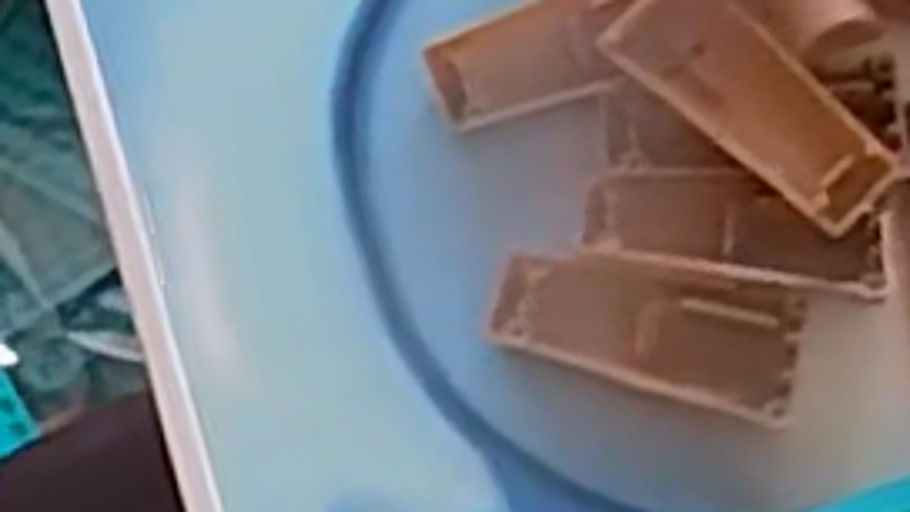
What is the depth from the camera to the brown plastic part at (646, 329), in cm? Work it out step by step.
Edges: (495, 291), (796, 366)
Physical size across the line of sight ≈ 5.0 cm
Size in pixels = sqrt((796 - 495)^2 + (366 - 291)^2) = 310 px
Focal length ≈ 1940 px
Distance from the camera = focal length * physical size / size in pixels = 1940 * 5.0 / 310 = 31.3 cm
